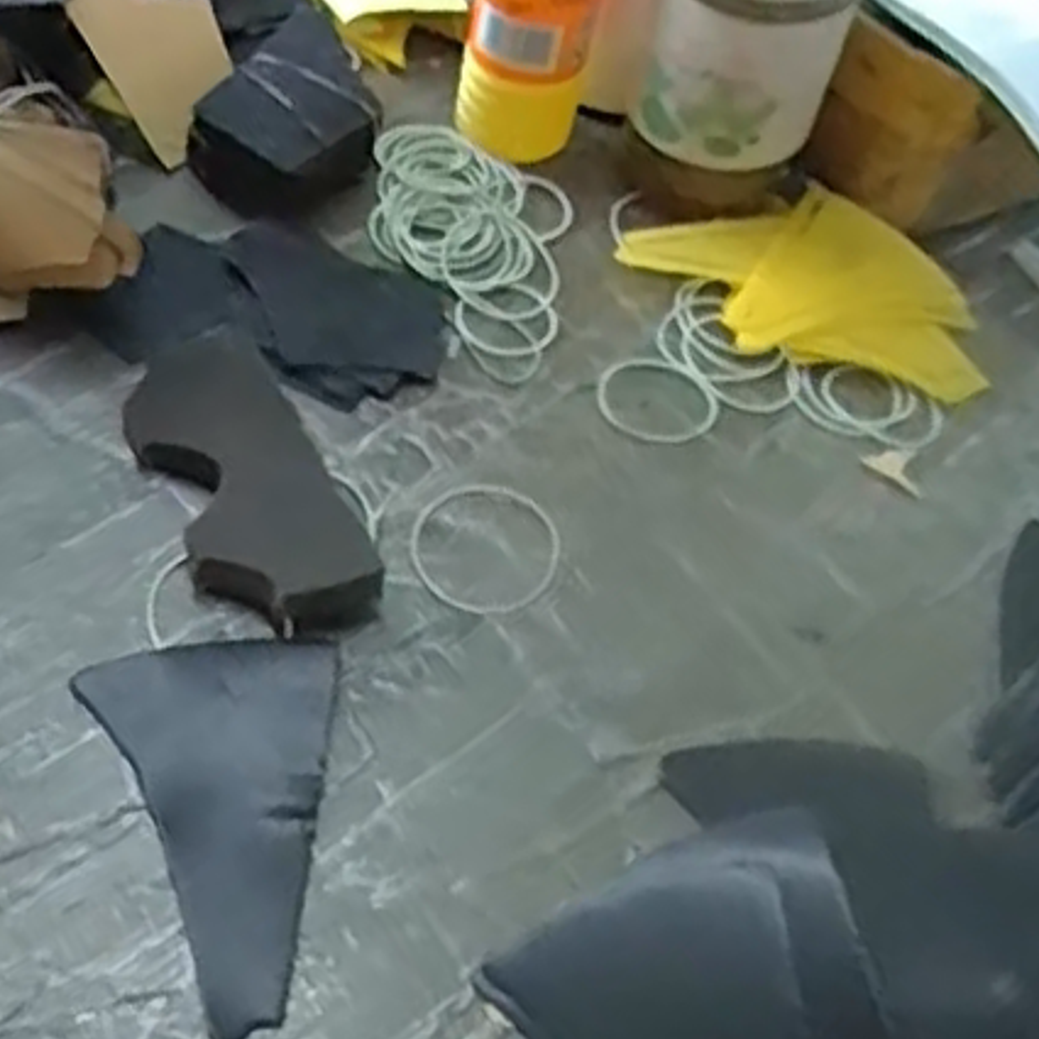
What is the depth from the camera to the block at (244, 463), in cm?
49.5
